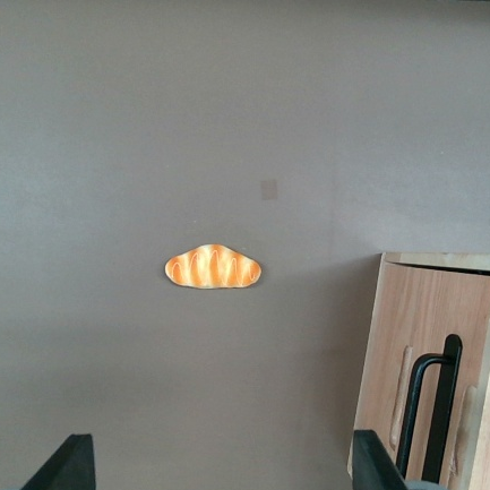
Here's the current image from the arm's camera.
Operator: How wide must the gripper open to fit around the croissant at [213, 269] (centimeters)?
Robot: 6.1 cm
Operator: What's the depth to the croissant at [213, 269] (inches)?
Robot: 24.3 in
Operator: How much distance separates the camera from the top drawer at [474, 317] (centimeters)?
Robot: 37.1 cm
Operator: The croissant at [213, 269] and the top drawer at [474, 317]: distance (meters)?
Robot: 0.350 m
